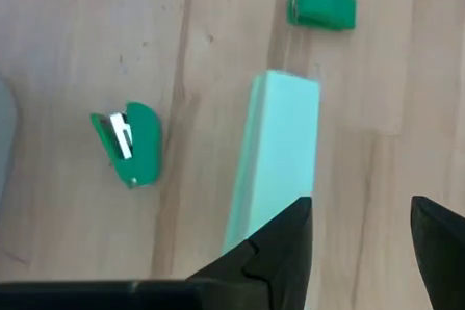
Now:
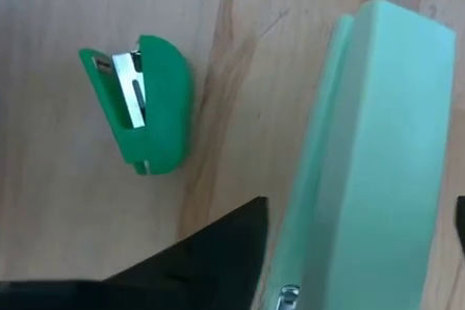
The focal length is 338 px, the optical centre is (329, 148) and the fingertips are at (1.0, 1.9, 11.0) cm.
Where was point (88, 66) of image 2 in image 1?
[95, 122]
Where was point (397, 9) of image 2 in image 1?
[282, 77]
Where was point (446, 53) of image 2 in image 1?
[314, 101]
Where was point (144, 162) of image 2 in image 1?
[133, 180]
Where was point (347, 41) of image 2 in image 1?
[257, 95]
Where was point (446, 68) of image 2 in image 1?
[314, 111]
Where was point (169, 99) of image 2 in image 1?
[146, 139]
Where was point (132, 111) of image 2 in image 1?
[124, 148]
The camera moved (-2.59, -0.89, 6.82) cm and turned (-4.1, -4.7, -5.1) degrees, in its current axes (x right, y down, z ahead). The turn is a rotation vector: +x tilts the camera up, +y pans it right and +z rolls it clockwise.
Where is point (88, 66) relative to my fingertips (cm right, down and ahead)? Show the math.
In image 1: (95, 122)
Lens distortion: small
Without the rotation = (95, 122) rotated by (4.1, 4.7, 5.1) degrees = (136, 81)
Disparity in x = 136 - 88 = 48 px
Pixels from centre = 136 - 329 = -193 px
Depth = (focal length * move right - pixels from centre * move ahead) / disparity = (338 * (-2.59) - (-193) * 6.82) / 48 = (-875.42 - (-1316.26)) / 48 = 440.84 / 48 = 9.2 cm
Right of the camera = (x - centre x) * depth / focal length = (88 - 329) * 9.2 / 338 = -6.6 cm
Down from the camera = (y - centre y) * depth / focal length = (66 - 148) * 9.2 / 338 = -2.2 cm
From the fingertips = (right, down, depth) - fingertips = (-6.6, -2.2, 9.2) - (1.0, 1.9, 11.0) = (-7.6, -4.1, -1.8) cm
Between the fingers? no
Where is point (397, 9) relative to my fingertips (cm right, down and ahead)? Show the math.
In image 1: (282, 77)
Lens distortion: small
Without the rotation = (282, 77) rotated by (4.1, 4.7, 5.1) degrees = (317, 49)
Disparity in x = 317 - 397 = -80 px
Pixels from centre = 317 - 329 = -12 px
Depth = (focal length * move right - pixels from centre * move ahead) / disparity = (338 * (-2.59) - (-12) * 6.82) / (-80) = (-875.42 - (-81.84)) / (-80) = -793.58 / (-80) = 9.9 cm
Right of the camera = (x - centre x) * depth / focal length = (397 - 329) * 9.9 / 338 = 2.0 cm
Down from the camera = (y - centre y) * depth / focal length = (9 - 148) * 9.9 / 338 = -4.1 cm
From the fingertips = (right, down, depth) - fingertips = (2.0, -4.1, 9.9) - (1.0, 1.9, 11.0) = (1.0, -6.0, -1.1) cm
Between the fingers? no
